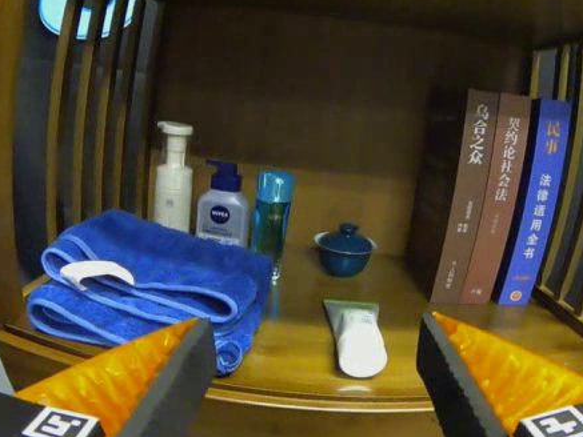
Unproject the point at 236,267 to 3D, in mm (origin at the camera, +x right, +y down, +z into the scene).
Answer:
(-49, 51, 388)

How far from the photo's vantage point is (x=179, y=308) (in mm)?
316

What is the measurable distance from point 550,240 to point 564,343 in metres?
0.155

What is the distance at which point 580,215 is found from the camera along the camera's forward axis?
402mm

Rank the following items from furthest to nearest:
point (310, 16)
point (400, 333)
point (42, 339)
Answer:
point (310, 16), point (400, 333), point (42, 339)

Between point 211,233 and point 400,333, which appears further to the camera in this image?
point 211,233

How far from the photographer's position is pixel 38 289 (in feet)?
0.985

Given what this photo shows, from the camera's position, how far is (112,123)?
48.4 cm

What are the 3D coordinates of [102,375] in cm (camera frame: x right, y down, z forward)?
(-5.3, 5.2, 10.8)

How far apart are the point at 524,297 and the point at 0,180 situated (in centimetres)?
53.7

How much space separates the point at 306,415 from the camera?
291mm

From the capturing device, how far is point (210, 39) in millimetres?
549

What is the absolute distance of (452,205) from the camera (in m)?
0.433

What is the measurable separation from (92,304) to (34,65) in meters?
0.833

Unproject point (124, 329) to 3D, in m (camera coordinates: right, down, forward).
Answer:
(-0.122, 0.098, 0.298)

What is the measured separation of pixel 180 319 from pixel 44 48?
2.862ft

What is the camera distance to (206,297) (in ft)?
1.080

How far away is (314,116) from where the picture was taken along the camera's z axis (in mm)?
573

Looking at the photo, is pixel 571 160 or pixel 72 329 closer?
pixel 72 329

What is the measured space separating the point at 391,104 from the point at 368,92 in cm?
3.7

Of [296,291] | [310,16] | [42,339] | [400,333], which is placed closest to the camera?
[42,339]

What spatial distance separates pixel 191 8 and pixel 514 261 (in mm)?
562

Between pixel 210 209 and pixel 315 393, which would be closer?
pixel 315 393
